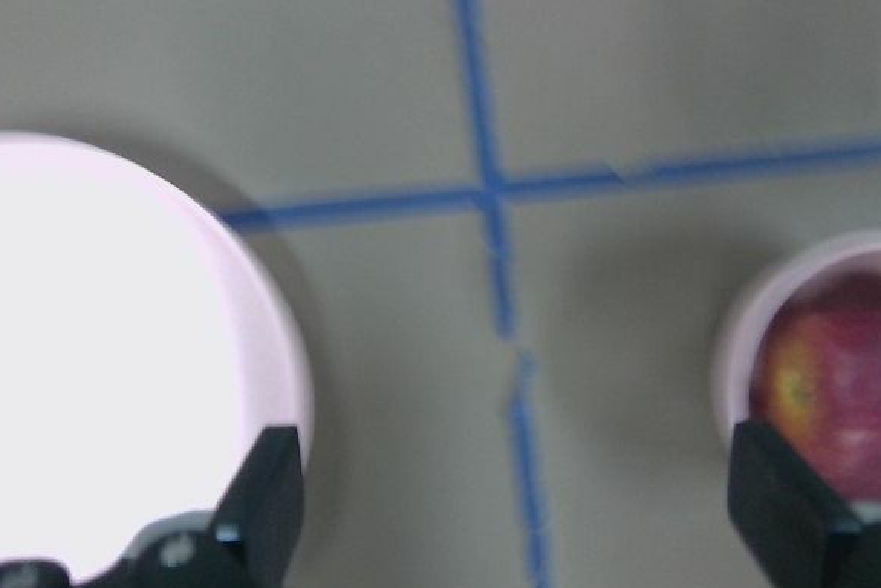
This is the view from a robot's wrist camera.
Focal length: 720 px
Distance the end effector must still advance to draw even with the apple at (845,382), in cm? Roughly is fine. 10 centimetres.
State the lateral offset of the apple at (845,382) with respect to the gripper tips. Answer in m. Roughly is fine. About 0.12 metres right, I think.
